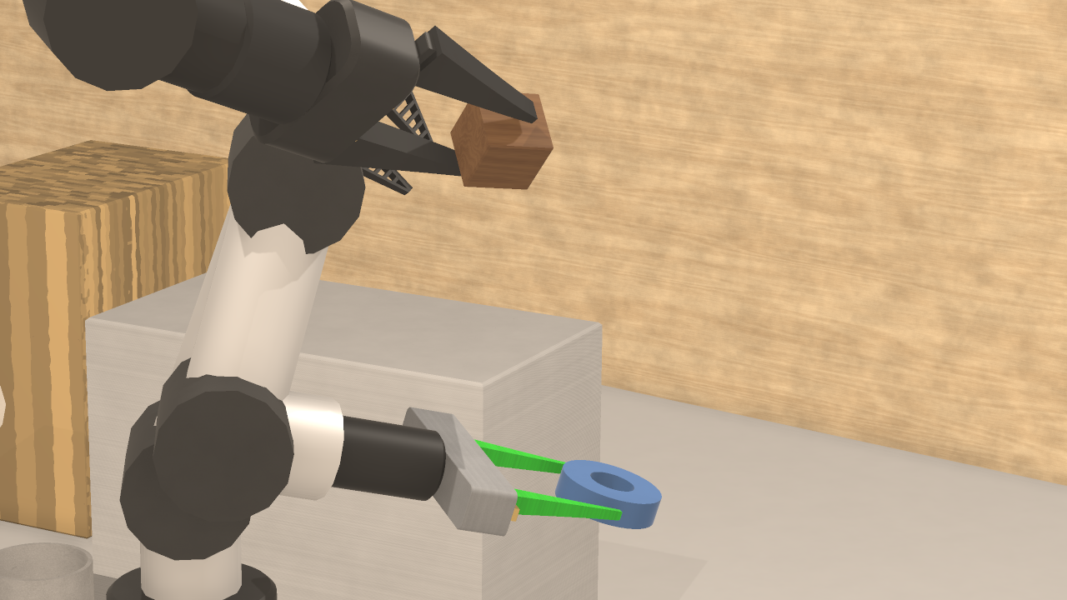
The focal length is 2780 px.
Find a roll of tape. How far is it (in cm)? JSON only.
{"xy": [610, 492], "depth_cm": 189.5}
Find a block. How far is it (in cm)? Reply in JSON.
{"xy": [500, 147], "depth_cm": 164.8}
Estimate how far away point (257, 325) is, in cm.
178.4
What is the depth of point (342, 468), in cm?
181.6
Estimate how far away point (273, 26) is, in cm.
152.2
